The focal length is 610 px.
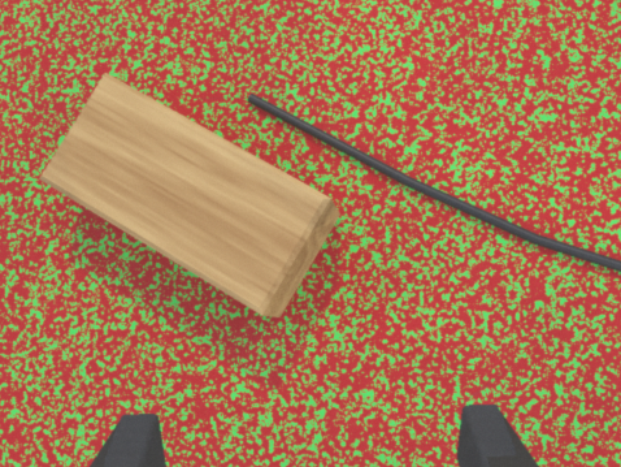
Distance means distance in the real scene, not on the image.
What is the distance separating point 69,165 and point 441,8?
5.03 inches

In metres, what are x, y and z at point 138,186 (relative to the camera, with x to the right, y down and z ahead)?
(-0.050, -0.014, 0.180)

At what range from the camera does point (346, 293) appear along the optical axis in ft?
0.630

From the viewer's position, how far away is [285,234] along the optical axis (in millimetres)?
171

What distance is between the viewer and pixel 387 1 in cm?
20.5

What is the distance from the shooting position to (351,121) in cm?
20.1

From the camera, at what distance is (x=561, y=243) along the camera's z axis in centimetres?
18.1

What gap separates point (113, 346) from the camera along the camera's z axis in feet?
0.660

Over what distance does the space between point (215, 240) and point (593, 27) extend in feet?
0.446

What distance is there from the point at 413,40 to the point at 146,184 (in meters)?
0.098

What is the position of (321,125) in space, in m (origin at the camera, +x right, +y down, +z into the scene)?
(0.004, -0.035, 0.202)

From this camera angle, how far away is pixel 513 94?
193mm

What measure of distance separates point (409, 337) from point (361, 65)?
0.295 ft

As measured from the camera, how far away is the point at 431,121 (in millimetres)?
196

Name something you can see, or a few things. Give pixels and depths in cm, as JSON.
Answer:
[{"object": "block", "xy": [192, 195], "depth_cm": 17.7}]
